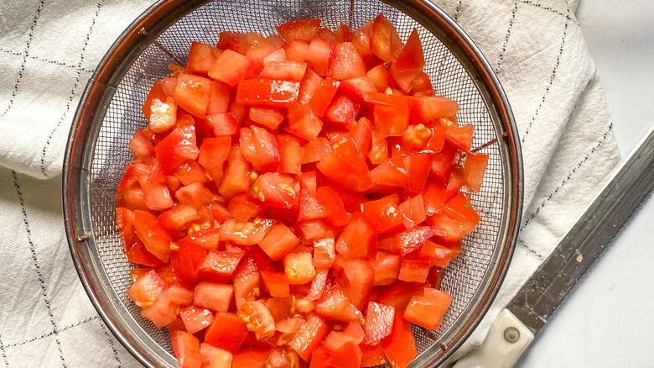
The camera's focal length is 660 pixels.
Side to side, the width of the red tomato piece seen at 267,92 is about 1.2 centimeters.
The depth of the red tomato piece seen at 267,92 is 28.5 centimeters.
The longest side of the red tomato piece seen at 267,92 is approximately 2.7 centimeters.
